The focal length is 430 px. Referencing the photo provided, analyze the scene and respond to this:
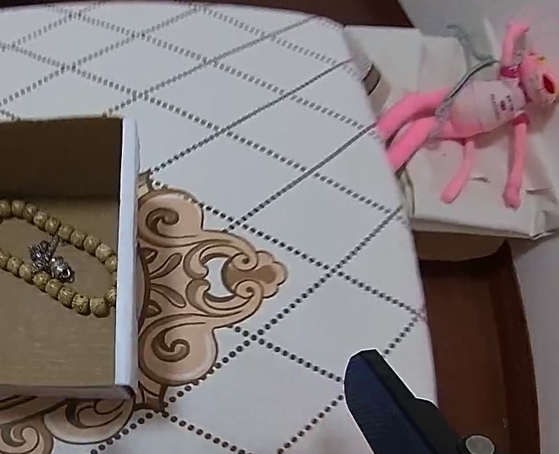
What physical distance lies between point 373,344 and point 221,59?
22.6 centimetres

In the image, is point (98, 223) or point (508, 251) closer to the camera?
point (98, 223)

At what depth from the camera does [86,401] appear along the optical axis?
186mm

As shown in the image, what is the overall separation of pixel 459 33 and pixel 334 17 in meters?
0.435

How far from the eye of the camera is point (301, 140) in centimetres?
29.1

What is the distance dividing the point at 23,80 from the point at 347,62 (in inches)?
10.07

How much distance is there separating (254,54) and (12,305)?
250 millimetres

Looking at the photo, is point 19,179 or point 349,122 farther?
point 349,122

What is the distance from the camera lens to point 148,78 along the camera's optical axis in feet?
0.933

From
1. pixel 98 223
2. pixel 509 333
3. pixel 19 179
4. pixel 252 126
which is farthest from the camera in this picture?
pixel 509 333

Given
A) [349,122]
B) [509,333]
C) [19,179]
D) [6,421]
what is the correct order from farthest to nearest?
[509,333] → [349,122] → [19,179] → [6,421]

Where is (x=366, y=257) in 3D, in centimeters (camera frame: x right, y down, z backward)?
(5.4, 1.8, -26.4)

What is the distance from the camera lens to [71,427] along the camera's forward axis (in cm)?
17.8

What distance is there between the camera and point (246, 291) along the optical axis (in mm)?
235

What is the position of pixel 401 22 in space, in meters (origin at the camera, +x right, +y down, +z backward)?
(0.378, -0.564, -1.103)

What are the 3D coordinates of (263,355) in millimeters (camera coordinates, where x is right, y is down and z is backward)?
(-7, 67, -222)

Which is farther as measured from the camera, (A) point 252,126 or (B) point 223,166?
(A) point 252,126

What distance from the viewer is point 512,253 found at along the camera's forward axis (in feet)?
2.555

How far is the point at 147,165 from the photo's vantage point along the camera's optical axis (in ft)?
0.830

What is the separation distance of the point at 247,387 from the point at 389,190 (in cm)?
16.0

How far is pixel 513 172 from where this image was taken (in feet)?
2.157

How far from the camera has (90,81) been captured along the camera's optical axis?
272 millimetres
